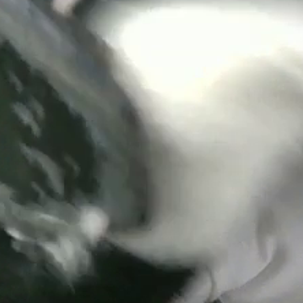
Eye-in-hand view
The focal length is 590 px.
> What depth does the camera see the point at (198, 41) at?
(a) 2 cm
(b) 7 cm
(c) 1 cm
(d) 3 cm
b
> What depth would a depth sensor at the camera report for the point at (33, 191)?
(a) 4 cm
(b) 11 cm
(c) 17 cm
(d) 6 cm
d
> What's the distance between the point at (45, 141) and the point at (233, 81)?
(a) 2 cm
(b) 4 cm
a
> Determine whether the point at (246, 10) is positioned at a distance of less than 10 cm from the camera.
(a) No
(b) Yes
b
> the depth at the point at (37, 210)?
(a) 3 cm
(b) 9 cm
(c) 4 cm
(d) 6 cm
d
> What depth would a depth sensor at the camera report for the point at (45, 141)?
(a) 6 cm
(b) 1 cm
(c) 2 cm
(d) 3 cm
a
